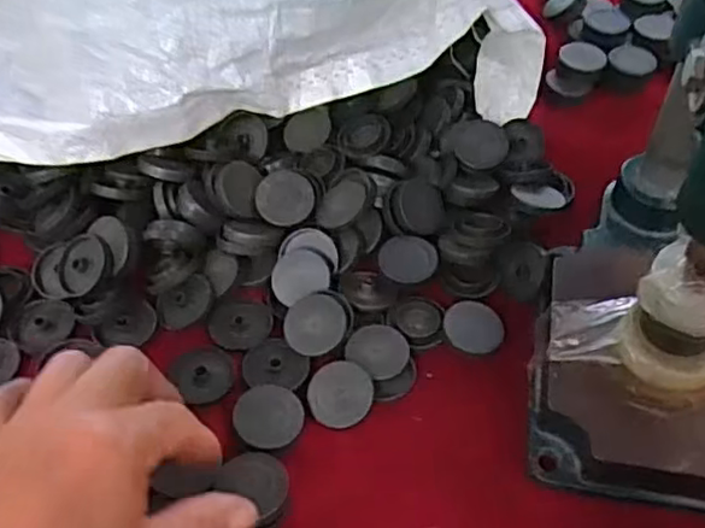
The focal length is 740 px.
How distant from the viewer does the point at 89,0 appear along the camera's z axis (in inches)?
15.69

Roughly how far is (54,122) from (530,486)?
30.7 centimetres

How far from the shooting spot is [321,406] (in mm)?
359

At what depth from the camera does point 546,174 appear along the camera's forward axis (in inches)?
18.11

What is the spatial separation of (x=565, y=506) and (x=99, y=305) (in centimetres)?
25.5

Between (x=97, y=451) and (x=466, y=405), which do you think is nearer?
(x=97, y=451)

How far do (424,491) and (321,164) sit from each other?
0.211 meters

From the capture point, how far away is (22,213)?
42.4 centimetres

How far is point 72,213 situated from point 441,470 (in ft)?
0.807

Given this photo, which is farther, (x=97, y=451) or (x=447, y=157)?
(x=447, y=157)

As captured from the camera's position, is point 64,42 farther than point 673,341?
Yes

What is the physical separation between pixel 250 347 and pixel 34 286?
0.128 metres

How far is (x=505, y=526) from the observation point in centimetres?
32.5

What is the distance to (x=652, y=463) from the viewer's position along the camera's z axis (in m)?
0.320

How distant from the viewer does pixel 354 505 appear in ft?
1.100

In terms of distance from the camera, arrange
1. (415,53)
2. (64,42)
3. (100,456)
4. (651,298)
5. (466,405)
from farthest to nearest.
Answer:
(415,53) → (64,42) → (466,405) → (651,298) → (100,456)

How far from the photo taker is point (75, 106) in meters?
0.398

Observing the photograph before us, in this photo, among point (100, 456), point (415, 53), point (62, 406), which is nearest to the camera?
point (100, 456)

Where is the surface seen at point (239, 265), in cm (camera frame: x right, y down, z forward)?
(-6.3, 0.1, 41.4)

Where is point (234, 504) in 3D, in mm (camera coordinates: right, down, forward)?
(-47, 96, 294)

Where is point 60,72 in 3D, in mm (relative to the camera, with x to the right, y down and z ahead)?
(-156, -102, 404)

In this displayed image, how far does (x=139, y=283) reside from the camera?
1.322 ft

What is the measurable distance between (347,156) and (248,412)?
18.1cm
